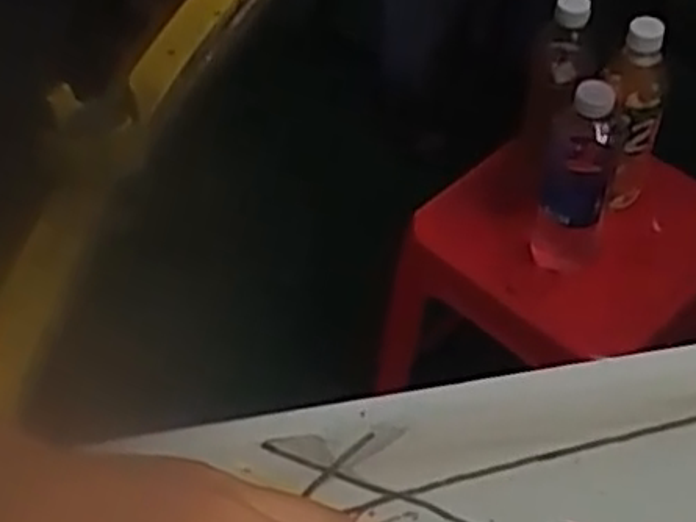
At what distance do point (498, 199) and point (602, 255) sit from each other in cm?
11.7

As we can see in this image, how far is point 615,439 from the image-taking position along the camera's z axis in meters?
0.386

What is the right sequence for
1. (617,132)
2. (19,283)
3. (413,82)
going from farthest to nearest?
(413,82) > (617,132) > (19,283)

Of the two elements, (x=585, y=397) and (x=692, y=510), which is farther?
(x=585, y=397)

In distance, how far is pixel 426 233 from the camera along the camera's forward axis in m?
1.055

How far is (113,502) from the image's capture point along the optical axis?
0.980 feet

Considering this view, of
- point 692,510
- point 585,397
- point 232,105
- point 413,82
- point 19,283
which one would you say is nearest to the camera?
point 692,510

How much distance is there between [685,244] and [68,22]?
43.35 inches

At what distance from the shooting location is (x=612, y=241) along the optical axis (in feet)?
3.289

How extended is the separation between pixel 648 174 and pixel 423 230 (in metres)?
0.242

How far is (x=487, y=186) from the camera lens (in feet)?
3.274

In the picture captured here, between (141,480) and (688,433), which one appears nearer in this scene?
(141,480)

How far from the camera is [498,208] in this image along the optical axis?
997mm

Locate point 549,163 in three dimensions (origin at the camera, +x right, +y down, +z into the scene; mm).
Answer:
(186, -90, 914)

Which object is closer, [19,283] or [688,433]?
[688,433]

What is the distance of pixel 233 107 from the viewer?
200.0cm

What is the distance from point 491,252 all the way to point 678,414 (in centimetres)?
63.6

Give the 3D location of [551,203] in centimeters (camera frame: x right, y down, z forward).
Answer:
(18.9, -5.3, 92.4)

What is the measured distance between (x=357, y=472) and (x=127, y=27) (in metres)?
1.397

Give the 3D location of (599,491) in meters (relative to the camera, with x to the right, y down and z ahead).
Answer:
(0.094, 0.086, 0.371)

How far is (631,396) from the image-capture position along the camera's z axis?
39.8 centimetres

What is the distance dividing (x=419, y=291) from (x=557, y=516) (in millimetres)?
692

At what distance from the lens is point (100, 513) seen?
0.975 feet
